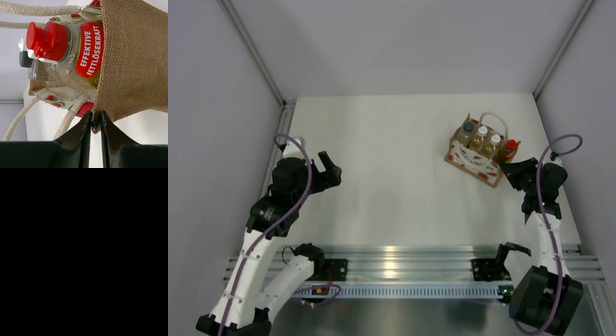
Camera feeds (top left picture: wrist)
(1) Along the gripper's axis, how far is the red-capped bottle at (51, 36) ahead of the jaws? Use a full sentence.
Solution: Ignoring sideways offset, the red-capped bottle at (51, 36) is ahead of the fingertips along the approach axis by 2.2 cm.
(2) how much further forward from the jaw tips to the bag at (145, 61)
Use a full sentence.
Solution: The forward offset of the bag at (145, 61) from the gripper's fingertips along the approach axis is 5.1 cm.
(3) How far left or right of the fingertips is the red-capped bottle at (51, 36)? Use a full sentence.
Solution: With respect to the gripper tips, the lateral displacement of the red-capped bottle at (51, 36) is 3.2 cm to the left.
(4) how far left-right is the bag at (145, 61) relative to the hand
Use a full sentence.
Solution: The off-center distance of the bag at (145, 61) from the gripper centerline is 5.4 cm to the right.
